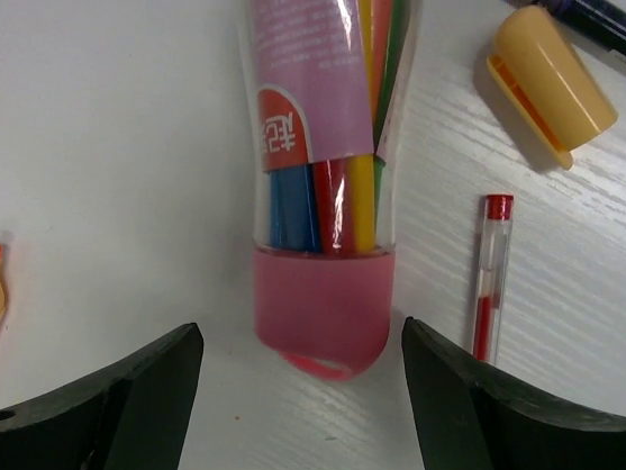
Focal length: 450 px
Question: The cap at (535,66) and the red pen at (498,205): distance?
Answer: Approx. 0.039 m

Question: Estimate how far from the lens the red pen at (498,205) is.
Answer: Approx. 0.137 m

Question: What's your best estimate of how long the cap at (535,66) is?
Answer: Approx. 0.039 m

